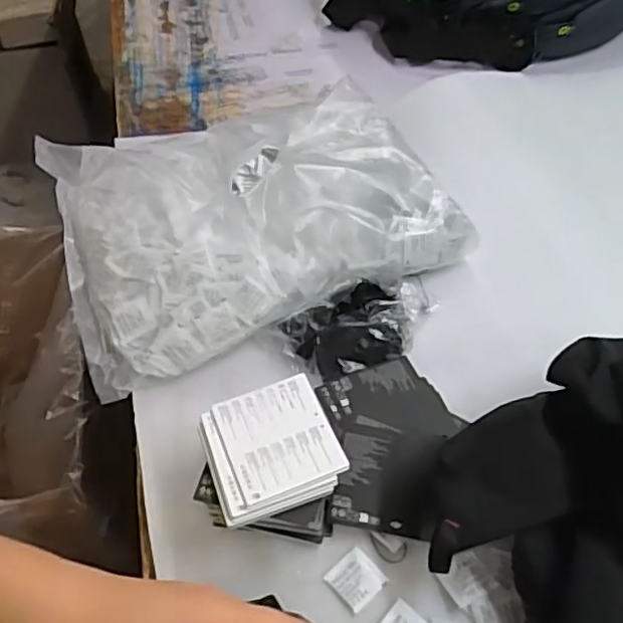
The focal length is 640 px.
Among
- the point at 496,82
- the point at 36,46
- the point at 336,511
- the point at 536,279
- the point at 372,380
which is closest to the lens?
the point at 336,511

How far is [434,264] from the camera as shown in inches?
29.66

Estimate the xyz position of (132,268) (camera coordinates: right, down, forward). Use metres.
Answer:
(-0.196, -0.047, 0.695)

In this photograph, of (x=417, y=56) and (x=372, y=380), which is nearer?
(x=372, y=380)

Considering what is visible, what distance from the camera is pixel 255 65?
113.6cm

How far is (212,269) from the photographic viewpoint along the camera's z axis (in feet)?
2.244

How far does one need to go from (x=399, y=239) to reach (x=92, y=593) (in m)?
0.531

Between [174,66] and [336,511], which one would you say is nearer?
[336,511]

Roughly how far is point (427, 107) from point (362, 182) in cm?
33.7

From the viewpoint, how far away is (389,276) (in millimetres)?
736

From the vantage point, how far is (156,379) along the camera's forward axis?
0.672 metres

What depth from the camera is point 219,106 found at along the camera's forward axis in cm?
104.0

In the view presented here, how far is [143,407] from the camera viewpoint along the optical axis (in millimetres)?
657

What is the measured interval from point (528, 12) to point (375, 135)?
0.445 metres

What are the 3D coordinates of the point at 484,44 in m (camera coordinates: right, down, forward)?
(0.297, -0.457, 1.092)

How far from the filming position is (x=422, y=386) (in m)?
0.653

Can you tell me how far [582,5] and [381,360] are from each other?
81.0 centimetres

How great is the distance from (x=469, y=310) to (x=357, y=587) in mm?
332

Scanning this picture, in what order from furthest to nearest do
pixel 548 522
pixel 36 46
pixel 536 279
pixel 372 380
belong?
pixel 36 46 → pixel 536 279 → pixel 372 380 → pixel 548 522

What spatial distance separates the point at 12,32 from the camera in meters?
1.924

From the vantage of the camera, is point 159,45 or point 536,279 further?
point 159,45

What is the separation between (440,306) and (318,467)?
26.7 centimetres

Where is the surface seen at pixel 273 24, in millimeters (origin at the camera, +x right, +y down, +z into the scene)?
(-73, -554, 1231)
